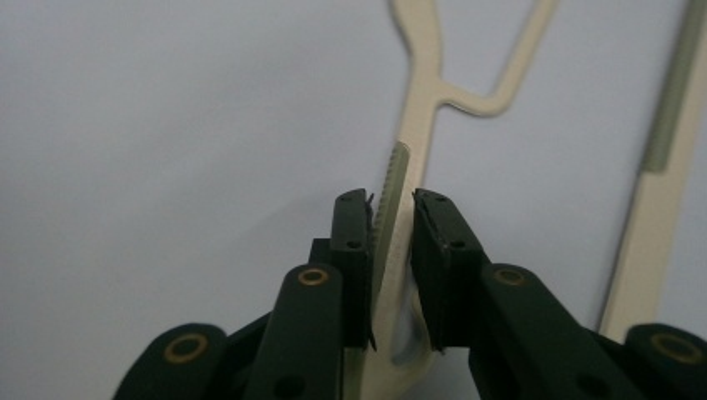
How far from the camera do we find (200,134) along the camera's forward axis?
0.13 meters

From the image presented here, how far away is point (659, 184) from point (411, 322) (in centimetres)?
9.3

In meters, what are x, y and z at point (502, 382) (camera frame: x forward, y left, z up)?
(0.063, -0.026, -0.032)

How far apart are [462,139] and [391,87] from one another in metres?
0.03

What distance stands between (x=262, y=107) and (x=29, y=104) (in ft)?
0.29

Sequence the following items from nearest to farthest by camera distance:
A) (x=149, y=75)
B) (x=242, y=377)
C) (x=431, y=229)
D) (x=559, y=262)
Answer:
1. (x=242, y=377)
2. (x=431, y=229)
3. (x=559, y=262)
4. (x=149, y=75)

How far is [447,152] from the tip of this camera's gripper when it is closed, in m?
0.03

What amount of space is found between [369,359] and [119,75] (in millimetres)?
136

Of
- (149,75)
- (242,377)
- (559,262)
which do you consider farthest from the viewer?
(149,75)

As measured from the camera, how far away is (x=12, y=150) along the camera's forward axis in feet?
0.42

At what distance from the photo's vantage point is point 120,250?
4.44 inches

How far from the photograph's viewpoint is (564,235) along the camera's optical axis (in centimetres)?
11.0

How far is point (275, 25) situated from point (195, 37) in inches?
1.25

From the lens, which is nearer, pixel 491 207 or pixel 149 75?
pixel 491 207

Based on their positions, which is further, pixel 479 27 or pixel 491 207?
pixel 479 27

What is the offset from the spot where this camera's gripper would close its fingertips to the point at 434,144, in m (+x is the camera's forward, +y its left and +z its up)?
(0.009, -0.018, 0.026)

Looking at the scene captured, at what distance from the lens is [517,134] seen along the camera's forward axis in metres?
0.12

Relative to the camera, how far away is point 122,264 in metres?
0.11

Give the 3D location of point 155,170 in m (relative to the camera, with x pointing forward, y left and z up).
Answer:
(0.122, 0.067, 0.010)

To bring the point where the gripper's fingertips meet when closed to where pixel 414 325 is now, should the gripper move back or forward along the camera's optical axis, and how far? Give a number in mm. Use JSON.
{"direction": "back", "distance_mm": 26}

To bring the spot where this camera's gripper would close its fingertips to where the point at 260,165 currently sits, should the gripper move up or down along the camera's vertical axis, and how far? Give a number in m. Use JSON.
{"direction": "up", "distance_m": 0.019}

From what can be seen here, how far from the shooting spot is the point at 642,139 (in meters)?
0.12

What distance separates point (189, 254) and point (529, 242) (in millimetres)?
104

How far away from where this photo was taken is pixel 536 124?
0.405 ft

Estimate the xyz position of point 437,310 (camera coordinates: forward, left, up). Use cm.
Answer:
(7.5, -1.7, -2.3)

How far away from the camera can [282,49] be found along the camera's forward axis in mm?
138

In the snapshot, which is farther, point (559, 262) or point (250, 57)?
point (250, 57)
